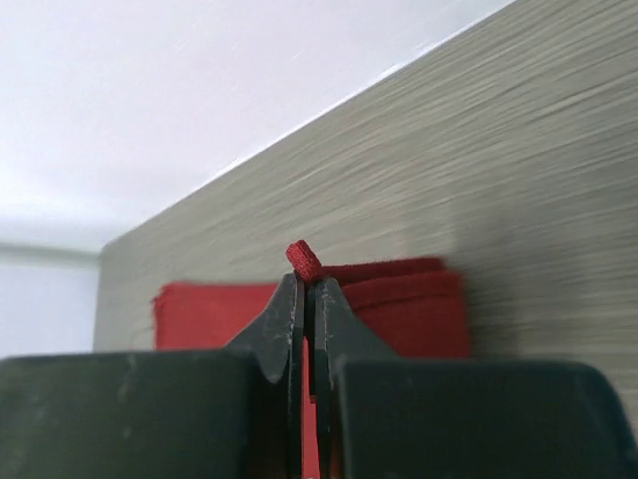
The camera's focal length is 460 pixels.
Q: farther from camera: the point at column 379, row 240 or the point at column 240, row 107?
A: point at column 240, row 107
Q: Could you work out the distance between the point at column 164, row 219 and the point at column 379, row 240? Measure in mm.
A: 359
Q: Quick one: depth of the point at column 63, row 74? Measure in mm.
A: 256
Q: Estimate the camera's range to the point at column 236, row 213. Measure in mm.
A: 388
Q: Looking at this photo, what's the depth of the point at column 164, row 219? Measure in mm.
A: 534
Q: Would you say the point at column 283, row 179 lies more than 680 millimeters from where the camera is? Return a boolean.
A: False
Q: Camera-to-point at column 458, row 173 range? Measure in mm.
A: 213
